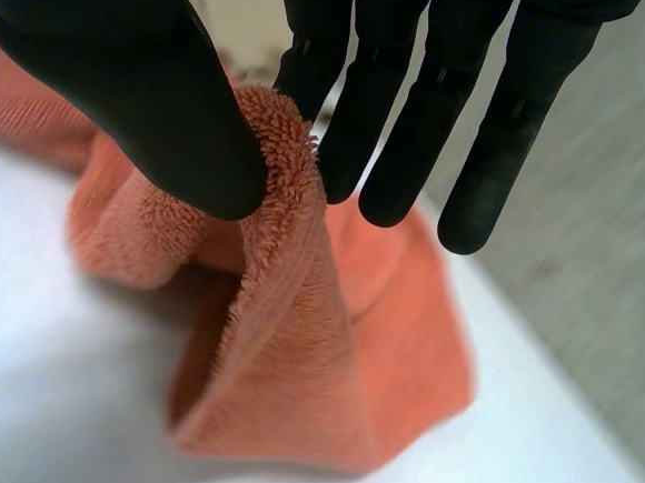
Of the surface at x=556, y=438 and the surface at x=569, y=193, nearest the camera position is the surface at x=556, y=438.
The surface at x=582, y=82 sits 49.3 cm from the camera.
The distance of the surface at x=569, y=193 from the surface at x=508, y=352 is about 21.1 cm.
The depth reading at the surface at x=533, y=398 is 46.2 cm.
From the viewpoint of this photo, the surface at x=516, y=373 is 47.1 cm away.
